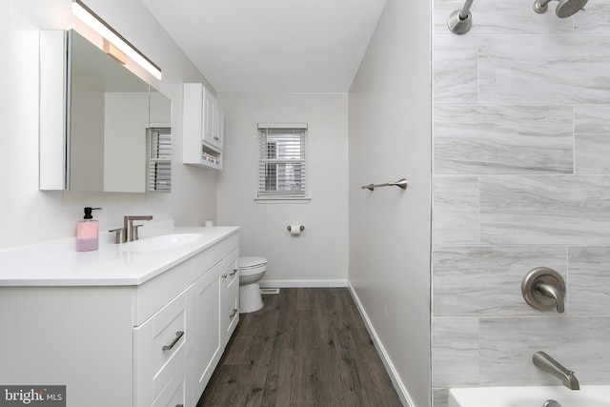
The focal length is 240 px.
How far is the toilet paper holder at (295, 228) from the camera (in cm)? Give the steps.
Endpoints: (286, 228), (305, 228)
True size ≈ 21.8 cm
Size in the image = 305 − 286 = 19 px
Distance from the camera = focal length × true size / size in the image = 240 × 21.8 / 19 = 275.4 cm
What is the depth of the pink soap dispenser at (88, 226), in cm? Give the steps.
Endpoints: (89, 206), (86, 251)
True size ≈ 20.9 cm
Size in the image = √((89 − 86)² + (251 − 206)²) = 45 px
Distance from the camera = focal length × true size / size in the image = 240 × 20.9 / 45 = 111.5 cm
